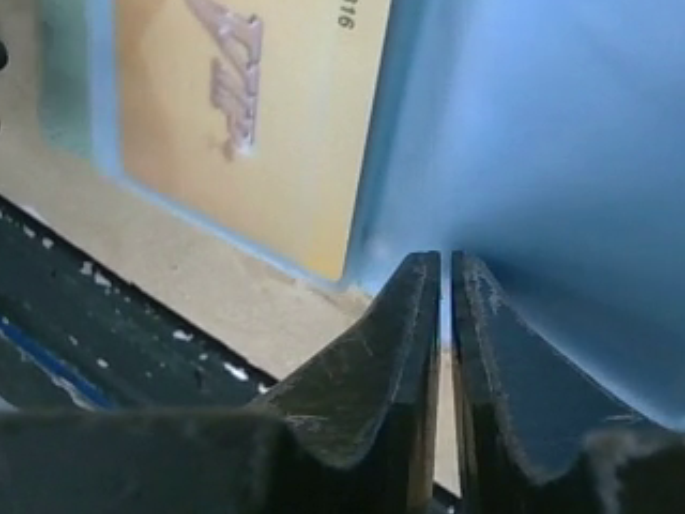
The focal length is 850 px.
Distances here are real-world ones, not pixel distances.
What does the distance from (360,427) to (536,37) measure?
63mm

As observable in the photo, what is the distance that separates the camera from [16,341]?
321 mm

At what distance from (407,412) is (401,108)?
69mm

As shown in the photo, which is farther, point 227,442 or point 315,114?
point 315,114

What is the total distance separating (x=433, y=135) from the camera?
137 millimetres

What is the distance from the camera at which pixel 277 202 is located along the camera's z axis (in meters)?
0.162

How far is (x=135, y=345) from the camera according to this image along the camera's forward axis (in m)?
0.268

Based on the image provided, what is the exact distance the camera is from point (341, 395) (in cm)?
8.6

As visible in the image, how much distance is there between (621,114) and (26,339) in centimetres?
26.1

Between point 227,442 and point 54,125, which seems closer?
point 227,442

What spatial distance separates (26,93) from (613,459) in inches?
8.97

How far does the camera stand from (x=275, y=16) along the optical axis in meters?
0.138

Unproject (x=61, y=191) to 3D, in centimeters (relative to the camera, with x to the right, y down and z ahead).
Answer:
(-8.0, -1.9, 25.1)

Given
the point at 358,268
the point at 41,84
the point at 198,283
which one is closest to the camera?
the point at 358,268

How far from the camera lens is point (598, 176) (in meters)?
0.118

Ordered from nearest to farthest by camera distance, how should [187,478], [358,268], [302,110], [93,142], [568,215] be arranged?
[187,478]
[568,215]
[302,110]
[358,268]
[93,142]

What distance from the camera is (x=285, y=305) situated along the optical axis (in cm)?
20.8

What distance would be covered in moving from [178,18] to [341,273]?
56 mm

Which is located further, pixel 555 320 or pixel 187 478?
pixel 555 320

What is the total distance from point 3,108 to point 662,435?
24.5 centimetres

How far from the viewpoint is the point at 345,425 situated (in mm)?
78

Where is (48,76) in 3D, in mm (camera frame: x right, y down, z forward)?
(-68, -43, 203)

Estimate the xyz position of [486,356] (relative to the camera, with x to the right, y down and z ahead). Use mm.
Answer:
(17, 11, 96)
